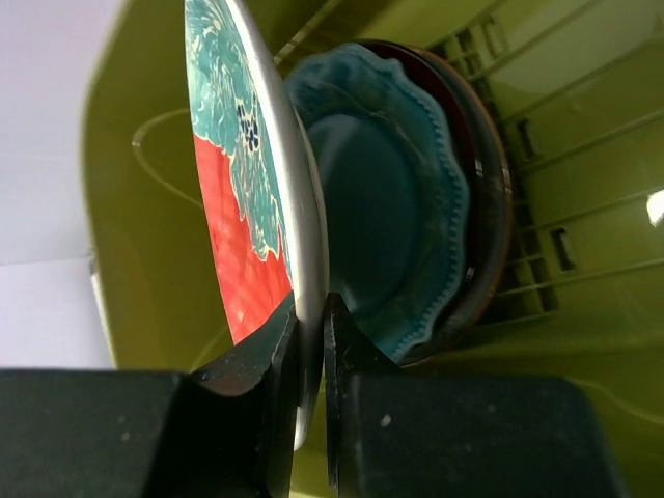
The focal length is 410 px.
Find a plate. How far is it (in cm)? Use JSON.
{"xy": [395, 189], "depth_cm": 22.3}
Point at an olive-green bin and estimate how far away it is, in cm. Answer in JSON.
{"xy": [565, 73], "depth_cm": 20.7}
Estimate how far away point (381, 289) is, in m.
0.237
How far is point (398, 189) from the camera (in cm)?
22.2
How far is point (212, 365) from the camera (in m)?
0.081
